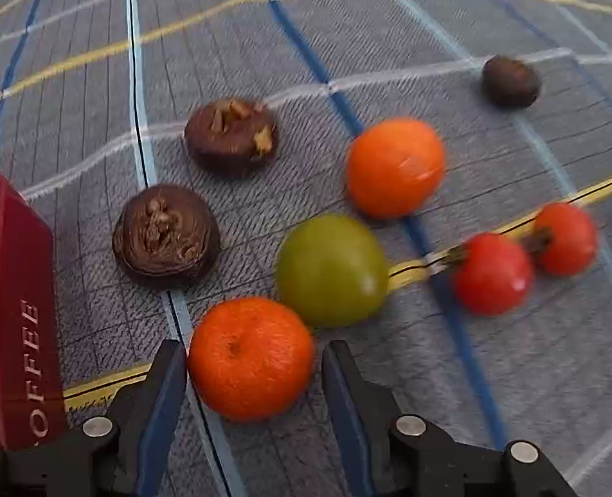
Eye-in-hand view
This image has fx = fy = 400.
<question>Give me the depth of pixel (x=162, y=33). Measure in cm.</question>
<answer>23.0 centimetres.</answer>
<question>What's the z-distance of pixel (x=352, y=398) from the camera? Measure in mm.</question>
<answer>83 millimetres.</answer>
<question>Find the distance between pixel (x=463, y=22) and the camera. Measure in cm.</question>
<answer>25.1 centimetres.</answer>
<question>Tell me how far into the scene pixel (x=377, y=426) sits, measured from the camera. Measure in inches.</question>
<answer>2.9 inches.</answer>
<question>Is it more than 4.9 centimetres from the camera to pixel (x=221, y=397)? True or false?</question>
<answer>True.</answer>
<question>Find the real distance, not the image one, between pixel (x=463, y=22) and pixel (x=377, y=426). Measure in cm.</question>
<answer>29.4 centimetres.</answer>
